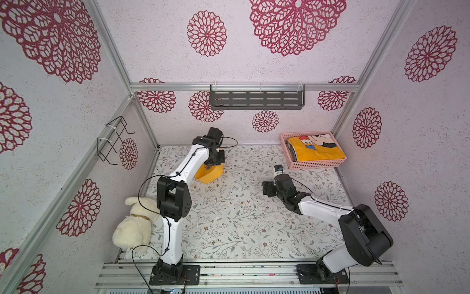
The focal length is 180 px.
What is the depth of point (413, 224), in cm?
69.8
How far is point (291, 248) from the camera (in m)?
0.828
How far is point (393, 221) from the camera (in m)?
0.781
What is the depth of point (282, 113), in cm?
111.3
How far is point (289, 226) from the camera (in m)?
0.890
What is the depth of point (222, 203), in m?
0.969
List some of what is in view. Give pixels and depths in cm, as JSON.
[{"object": "pink plastic basket", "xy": [292, 164], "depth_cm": 107.0}, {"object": "yellow cartoon folded shirt", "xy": [313, 147], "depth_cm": 112.0}]
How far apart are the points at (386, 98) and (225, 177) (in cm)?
86.3
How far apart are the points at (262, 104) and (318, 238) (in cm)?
71.7
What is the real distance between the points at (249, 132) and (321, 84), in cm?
49.2
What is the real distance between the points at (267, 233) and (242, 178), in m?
0.337
